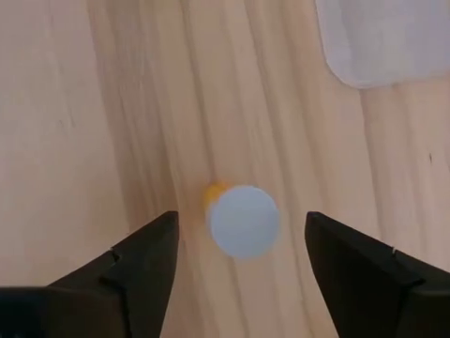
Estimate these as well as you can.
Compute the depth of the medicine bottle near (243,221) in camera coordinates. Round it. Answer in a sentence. It's roughly 4 inches from the lens.
